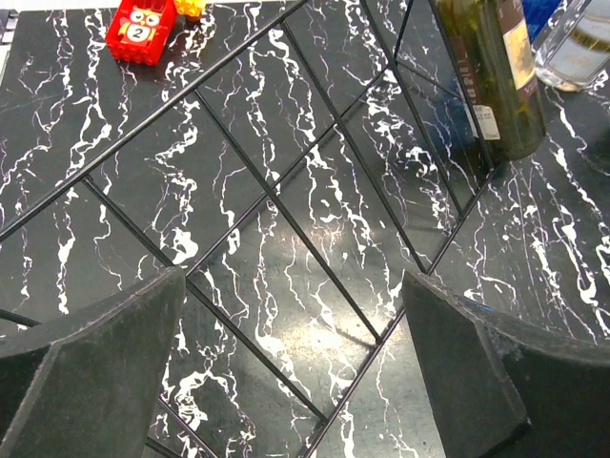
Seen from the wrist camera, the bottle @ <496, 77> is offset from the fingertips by 20.4 centimeters right.
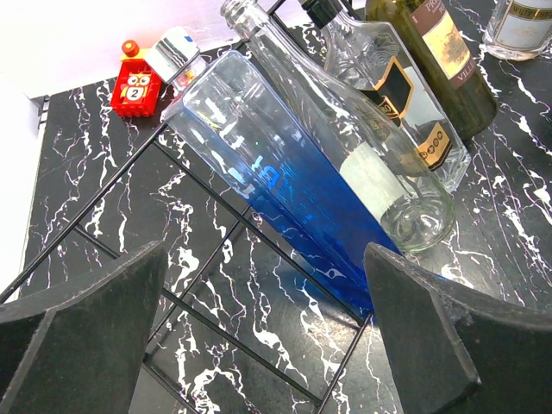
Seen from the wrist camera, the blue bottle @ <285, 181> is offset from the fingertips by 1.3 centimeters right.
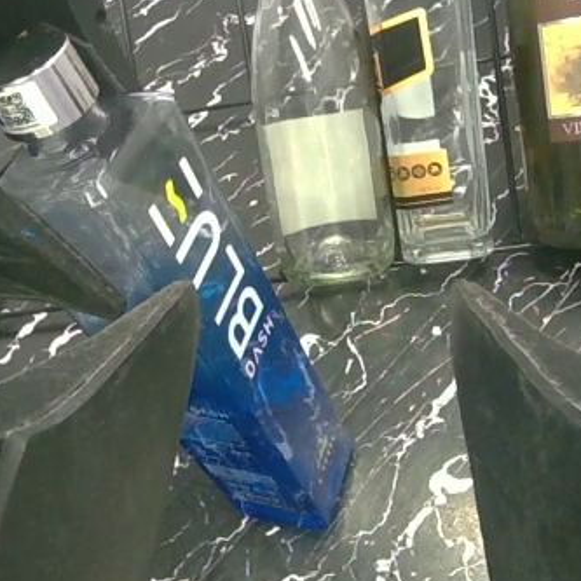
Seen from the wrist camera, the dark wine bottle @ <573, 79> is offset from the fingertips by 15.1 centimeters right.
